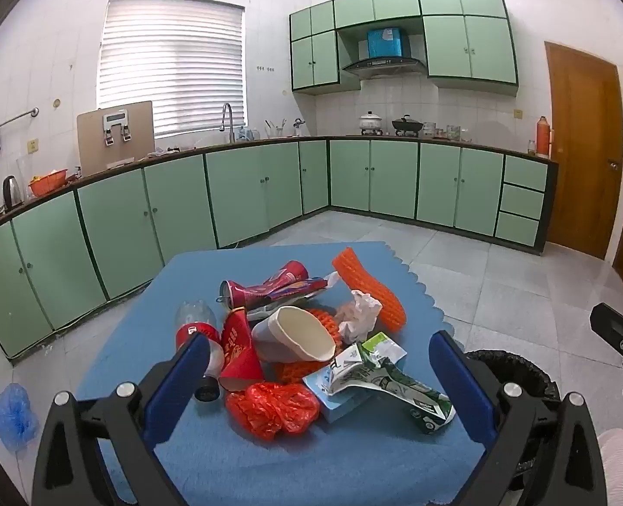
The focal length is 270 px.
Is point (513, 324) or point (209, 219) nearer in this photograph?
point (513, 324)

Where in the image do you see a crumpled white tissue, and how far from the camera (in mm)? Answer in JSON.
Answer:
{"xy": [359, 315], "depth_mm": 327}

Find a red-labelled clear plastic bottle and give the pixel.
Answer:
(197, 315)

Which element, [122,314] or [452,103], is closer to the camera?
[122,314]

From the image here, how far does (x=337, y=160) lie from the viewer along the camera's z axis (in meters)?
2.55

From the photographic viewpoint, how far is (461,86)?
5.971ft

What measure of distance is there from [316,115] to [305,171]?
1.20 meters

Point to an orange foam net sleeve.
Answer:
(385, 299)

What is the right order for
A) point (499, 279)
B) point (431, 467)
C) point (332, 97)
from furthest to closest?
point (332, 97) → point (499, 279) → point (431, 467)

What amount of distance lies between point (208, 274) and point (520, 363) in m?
0.78

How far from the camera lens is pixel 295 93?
2.71 metres

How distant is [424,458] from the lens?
18.1cm

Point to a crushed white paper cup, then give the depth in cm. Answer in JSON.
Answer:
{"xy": [294, 335], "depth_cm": 25.6}

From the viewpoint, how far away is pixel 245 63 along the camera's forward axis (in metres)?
2.10

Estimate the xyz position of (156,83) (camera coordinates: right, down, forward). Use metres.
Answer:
(-1.241, -1.349, 1.534)

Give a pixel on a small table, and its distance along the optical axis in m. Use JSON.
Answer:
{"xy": [275, 466], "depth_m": 0.189}

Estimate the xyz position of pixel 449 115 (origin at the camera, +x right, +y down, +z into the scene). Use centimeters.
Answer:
(134.6, -137.6, 213.2)

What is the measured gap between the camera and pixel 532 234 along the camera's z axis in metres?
1.58

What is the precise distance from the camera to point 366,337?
0.36 metres

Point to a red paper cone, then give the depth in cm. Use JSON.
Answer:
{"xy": [238, 354], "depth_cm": 26.7}

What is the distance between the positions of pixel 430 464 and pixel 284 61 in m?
3.31

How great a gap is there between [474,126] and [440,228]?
3.683ft

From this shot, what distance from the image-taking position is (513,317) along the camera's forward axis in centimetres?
103.0
